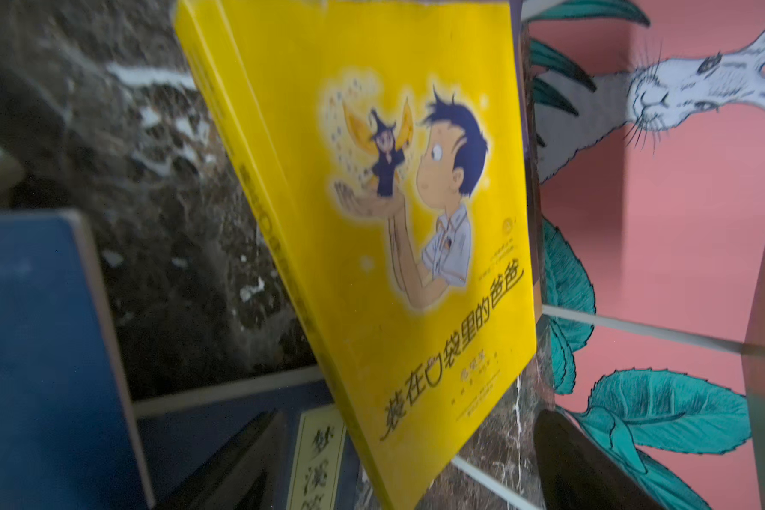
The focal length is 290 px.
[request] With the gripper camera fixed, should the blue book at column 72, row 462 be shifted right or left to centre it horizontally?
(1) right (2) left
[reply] 1
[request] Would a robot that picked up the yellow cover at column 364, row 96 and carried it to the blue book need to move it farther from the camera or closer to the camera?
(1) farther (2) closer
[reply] 2
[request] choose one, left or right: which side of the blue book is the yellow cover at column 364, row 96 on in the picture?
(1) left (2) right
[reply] 2
